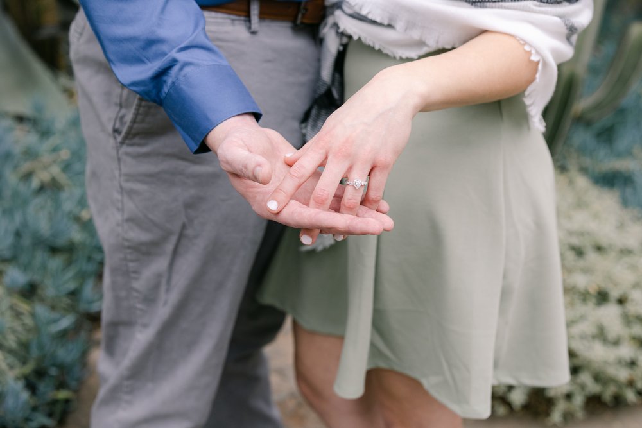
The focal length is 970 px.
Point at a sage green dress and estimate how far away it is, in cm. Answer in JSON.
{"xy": [443, 262], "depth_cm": 107.0}
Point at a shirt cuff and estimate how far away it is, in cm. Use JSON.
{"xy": [206, 102], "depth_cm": 94.7}
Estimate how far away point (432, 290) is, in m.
1.093
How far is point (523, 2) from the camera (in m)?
0.971
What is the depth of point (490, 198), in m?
1.063
